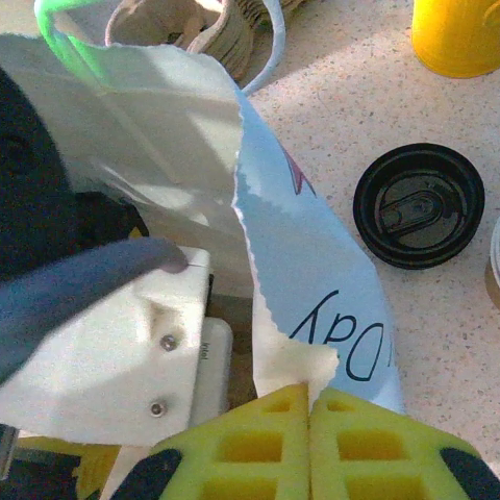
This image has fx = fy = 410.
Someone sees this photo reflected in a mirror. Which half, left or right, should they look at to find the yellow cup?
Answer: left
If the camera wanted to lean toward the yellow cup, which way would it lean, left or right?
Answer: right
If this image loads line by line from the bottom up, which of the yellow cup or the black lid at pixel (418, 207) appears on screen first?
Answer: the black lid
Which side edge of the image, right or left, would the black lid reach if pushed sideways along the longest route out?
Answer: left
